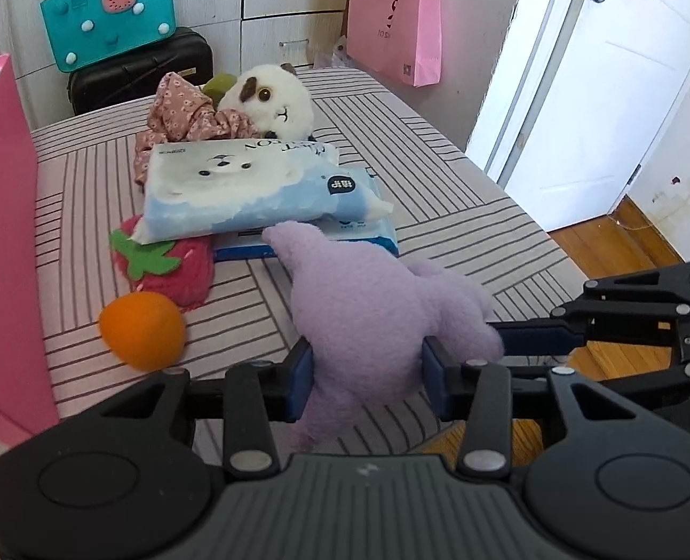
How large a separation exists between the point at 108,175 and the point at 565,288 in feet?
1.22

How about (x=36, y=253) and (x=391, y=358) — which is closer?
(x=391, y=358)

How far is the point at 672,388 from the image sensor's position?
10.3 centimetres

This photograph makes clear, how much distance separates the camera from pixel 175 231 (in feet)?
0.63

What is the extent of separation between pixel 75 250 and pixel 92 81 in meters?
0.69

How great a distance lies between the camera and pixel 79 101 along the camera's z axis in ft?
2.19

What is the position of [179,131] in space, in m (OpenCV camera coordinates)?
(-0.126, -0.109, 0.265)

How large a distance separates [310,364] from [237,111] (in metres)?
0.20

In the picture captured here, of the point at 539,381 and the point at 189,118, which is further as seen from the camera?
the point at 189,118

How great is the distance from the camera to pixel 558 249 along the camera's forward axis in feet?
0.97

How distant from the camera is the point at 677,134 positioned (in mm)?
1032

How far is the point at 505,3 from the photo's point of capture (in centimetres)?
58.7

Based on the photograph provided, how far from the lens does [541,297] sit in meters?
0.26

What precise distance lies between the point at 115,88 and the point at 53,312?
2.435ft

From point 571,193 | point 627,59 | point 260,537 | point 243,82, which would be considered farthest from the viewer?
point 571,193

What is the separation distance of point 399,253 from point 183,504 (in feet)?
0.76

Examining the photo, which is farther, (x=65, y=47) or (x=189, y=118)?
(x=65, y=47)

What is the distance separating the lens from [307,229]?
0.18 metres

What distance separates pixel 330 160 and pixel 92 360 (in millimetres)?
188

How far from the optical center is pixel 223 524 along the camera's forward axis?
46 mm

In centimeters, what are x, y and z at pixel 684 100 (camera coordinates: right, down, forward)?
(124.7, -64.0, 94.8)

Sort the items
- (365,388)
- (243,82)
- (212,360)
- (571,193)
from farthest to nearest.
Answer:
(571,193), (243,82), (212,360), (365,388)

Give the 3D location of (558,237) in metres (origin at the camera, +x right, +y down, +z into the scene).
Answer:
(0.765, -0.144, 1.281)
